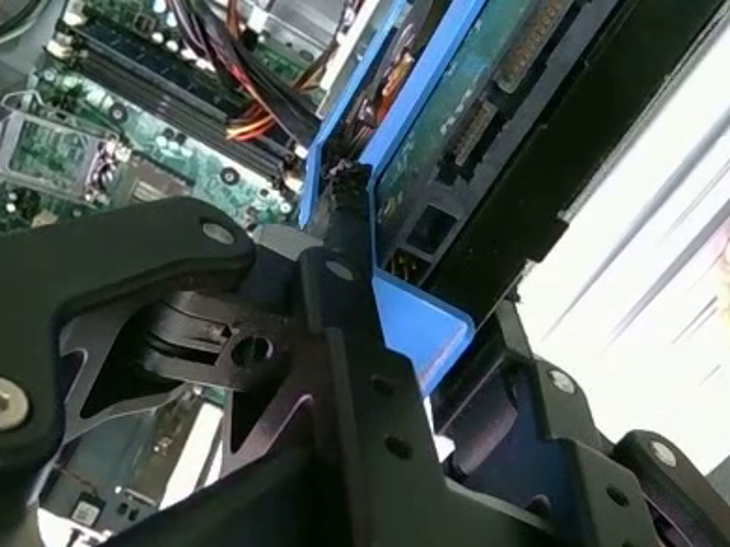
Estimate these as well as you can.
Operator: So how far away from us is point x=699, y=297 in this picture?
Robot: Depth: 48.8 centimetres.
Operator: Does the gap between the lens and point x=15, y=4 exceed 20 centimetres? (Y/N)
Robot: Y
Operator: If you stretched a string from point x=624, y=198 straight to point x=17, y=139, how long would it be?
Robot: The distance is about 36.6 centimetres.
